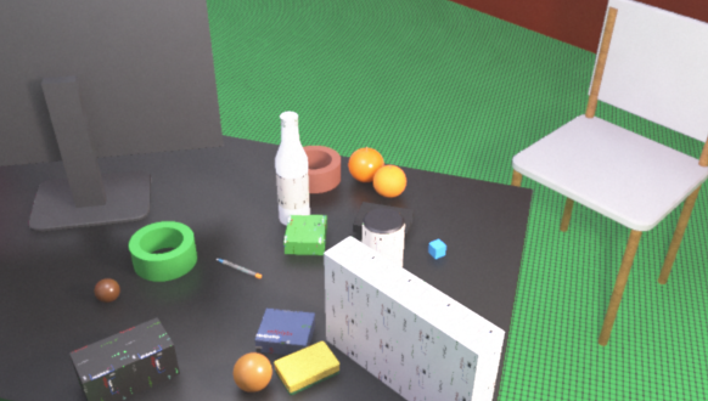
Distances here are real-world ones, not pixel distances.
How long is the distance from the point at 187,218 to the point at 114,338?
38.7cm

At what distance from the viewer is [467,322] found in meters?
0.932

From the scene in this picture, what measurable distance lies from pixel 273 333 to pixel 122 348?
22.3 cm

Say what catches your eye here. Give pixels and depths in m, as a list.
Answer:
- bottle (291,171): 1.324 m
- box (305,235): 1.328 m
- ball (107,291): 1.207 m

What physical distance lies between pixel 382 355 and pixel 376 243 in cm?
23.3

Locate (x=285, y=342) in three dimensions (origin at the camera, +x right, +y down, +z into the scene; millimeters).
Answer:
(-107, 222, 1118)

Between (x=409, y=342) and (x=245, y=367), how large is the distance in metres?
0.247

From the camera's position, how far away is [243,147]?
1635 mm

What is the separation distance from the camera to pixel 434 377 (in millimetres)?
981

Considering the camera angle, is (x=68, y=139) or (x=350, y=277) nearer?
(x=350, y=277)

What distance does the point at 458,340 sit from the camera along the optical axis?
0.908m

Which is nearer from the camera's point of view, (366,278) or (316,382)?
(366,278)

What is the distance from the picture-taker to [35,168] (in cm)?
156.0

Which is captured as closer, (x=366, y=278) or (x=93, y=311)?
(x=366, y=278)

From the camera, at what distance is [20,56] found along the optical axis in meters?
1.262

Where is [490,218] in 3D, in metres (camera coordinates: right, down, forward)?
(0.279, 0.036, 1.424)

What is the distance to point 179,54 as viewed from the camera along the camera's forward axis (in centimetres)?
131.1

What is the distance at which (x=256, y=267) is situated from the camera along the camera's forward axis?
4.269 feet
